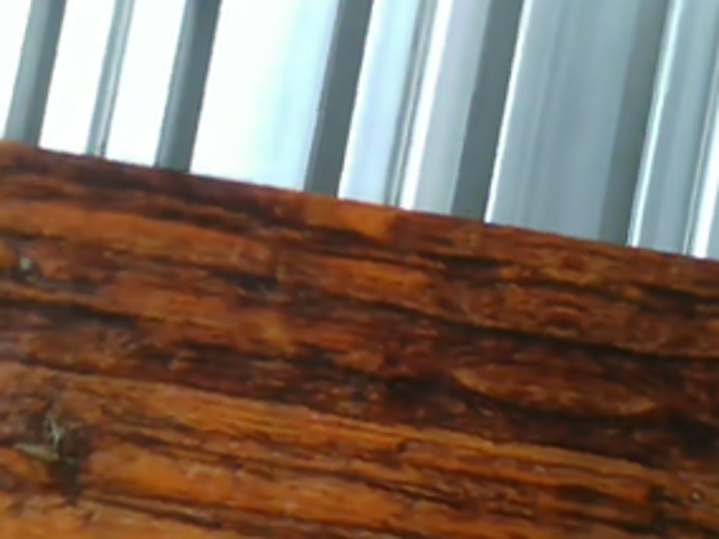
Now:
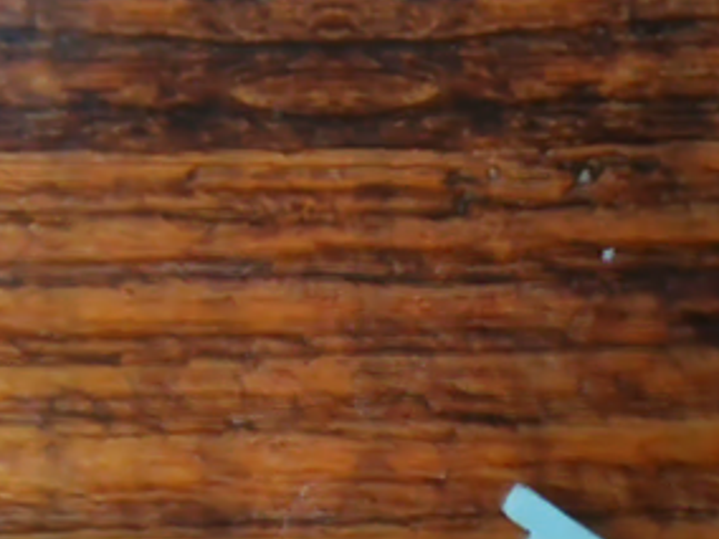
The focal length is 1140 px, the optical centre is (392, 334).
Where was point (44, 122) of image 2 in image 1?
[268, 372]
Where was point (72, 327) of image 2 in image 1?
out of view
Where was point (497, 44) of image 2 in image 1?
out of view
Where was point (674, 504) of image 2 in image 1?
out of view
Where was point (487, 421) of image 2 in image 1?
out of view
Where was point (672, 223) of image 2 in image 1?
out of view
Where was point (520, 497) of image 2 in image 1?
out of view
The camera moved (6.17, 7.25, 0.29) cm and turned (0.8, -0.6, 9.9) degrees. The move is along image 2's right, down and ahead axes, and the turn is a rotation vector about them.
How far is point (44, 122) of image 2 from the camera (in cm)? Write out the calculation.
In image 1: (268, 372)
Lens distortion: small
Without the rotation = (268, 372) rotated by (-0.8, 0.6, -9.9) degrees = (290, 408)
Shift in y = 408 - 122 = 286 px
Pixels from centre = 408 - 334 = 74 px
Depth = (focal length * move down - pixels from centre * move ahead) / shift = (1140 * 7.25 - 74 * 0.29) / 286 = (8265 - 21.46) / 286 = 8243.54 / 286 = 28.8 cm
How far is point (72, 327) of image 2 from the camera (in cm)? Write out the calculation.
In image 1: out of view, so can't triangulate
Depth by eye: about 28.6 cm
